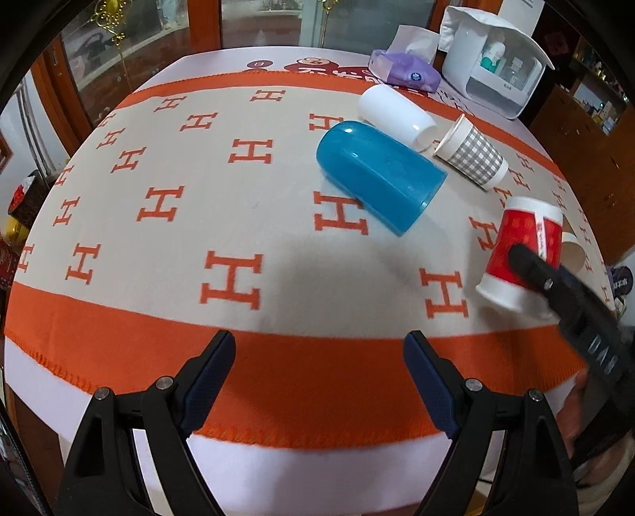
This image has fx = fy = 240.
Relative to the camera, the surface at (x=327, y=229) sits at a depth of 0.196 meters.
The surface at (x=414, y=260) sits 0.193 meters from the camera.
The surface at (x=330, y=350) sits 0.156 meters from the camera.
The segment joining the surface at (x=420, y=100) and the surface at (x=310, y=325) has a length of 0.451 meters.
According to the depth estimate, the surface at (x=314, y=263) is 0.182 meters from the camera.
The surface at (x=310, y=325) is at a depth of 0.162 meters.
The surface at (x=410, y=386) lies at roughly 0.149 meters from the camera.
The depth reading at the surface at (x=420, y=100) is 0.351 meters.
